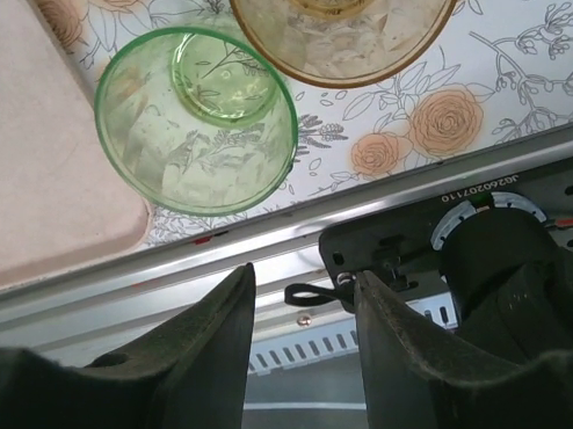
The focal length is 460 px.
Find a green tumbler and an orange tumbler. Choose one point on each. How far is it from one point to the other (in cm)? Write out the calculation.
Green tumbler: pixel (194, 118), depth ≈ 23.5 cm
Orange tumbler: pixel (342, 1), depth ≈ 21.1 cm
Offset in the image plane ≈ 9.0 cm
Depth offset = 23.5 − 21.1 = 2.4 cm
Total distance = √(offset in the image plane² + depth offset²) = √(9.0² + 2.4²) = 9.3 cm
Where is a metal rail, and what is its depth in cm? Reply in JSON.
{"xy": [77, 281], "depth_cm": 31.0}
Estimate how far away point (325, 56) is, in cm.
17.7
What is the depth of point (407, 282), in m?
0.303
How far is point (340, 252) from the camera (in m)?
0.289
